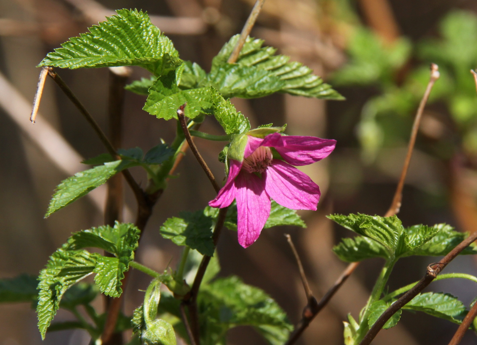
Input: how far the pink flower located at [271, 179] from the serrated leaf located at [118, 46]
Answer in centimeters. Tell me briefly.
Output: 7.0 cm
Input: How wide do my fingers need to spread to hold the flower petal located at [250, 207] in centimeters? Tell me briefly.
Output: Best guess: 1.1 cm.
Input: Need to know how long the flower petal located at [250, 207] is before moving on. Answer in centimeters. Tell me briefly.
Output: About 2.4 cm, I think.
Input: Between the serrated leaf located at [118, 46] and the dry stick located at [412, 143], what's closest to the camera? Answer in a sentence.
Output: The serrated leaf sits closer.
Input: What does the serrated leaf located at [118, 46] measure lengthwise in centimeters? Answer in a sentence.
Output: It comes to about 4.4 cm.
